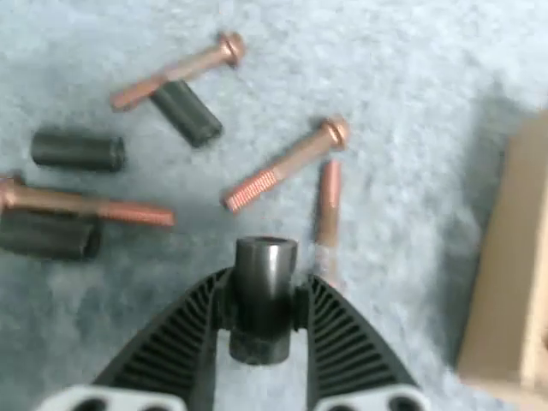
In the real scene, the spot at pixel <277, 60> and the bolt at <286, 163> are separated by 7.1 cm, point to point.
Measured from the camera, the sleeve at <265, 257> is 10.6 cm away.
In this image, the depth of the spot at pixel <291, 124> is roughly 20.4 cm.
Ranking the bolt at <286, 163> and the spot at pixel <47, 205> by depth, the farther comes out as the bolt at <286, 163>.
